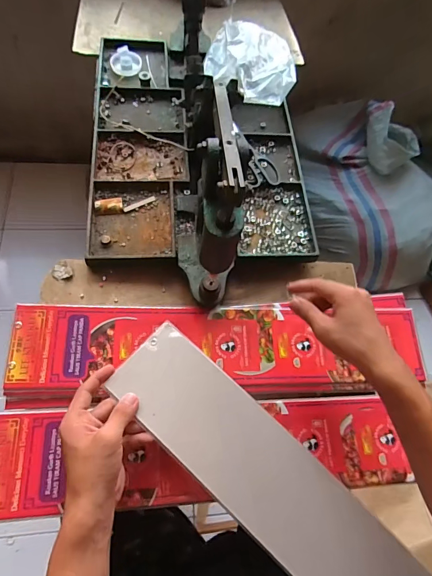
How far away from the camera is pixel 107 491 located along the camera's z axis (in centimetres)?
37.3

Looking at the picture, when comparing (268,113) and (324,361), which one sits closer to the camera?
(324,361)

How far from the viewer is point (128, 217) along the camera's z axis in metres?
0.602

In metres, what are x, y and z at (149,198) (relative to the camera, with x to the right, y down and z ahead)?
(-0.109, -0.147, 0.620)

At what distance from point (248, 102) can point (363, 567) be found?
2.471ft

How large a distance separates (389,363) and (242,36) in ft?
2.335

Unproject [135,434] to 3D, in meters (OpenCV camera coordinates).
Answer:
(-0.090, 0.164, 0.425)

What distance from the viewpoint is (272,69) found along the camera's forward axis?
0.772 meters

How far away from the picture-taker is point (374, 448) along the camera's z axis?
1.672ft

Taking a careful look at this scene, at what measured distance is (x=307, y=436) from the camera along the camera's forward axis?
1.636ft

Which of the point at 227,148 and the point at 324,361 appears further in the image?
the point at 324,361

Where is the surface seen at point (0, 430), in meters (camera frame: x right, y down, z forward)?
(-0.250, 0.165, 0.438)

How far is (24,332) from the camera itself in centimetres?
49.3

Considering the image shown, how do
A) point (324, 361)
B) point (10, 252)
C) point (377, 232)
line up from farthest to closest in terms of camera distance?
point (10, 252), point (377, 232), point (324, 361)

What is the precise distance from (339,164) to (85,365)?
42.67 inches

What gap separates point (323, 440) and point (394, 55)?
147.9cm

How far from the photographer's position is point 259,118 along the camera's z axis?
0.743 meters

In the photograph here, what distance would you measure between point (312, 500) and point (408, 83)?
63.10 inches

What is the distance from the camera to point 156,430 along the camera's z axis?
0.426 meters

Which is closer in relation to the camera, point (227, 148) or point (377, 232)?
point (227, 148)

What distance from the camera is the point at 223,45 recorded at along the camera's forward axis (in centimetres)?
77.1

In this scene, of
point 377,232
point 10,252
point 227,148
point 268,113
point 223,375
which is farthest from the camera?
point 10,252

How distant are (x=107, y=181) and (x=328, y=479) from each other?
535 mm
